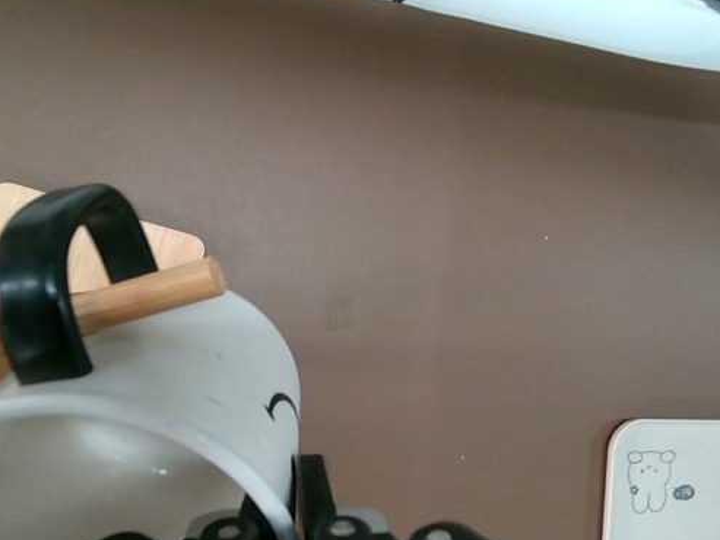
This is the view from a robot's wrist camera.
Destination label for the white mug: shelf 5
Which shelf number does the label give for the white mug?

Shelf 5

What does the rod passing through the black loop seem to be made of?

It seems to be made of light-coloured wood.

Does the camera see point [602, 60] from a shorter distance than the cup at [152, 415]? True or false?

false

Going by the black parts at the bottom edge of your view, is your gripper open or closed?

It looks closed.

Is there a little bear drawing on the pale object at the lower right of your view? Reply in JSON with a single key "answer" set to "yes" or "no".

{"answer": "yes"}

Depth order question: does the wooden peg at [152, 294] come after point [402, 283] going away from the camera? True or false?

false

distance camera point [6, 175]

about 40.6 cm

